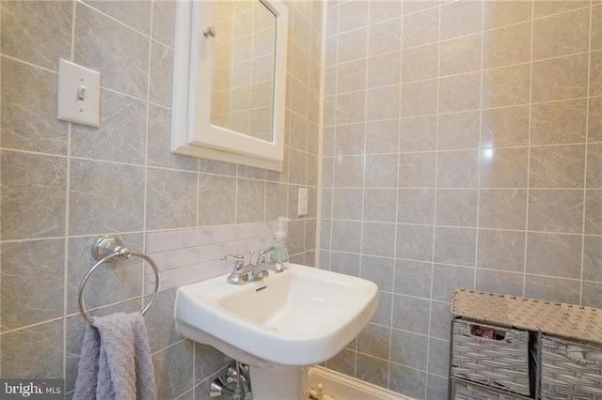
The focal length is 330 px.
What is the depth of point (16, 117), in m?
0.569
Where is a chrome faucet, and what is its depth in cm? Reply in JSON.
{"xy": [251, 269], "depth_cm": 91.9}
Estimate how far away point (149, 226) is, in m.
0.752
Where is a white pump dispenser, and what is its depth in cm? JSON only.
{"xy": [280, 244], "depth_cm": 104.9}
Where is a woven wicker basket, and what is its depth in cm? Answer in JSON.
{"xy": [492, 358], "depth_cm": 94.0}
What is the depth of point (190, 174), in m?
0.844
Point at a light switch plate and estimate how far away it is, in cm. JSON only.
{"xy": [75, 90], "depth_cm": 62.5}
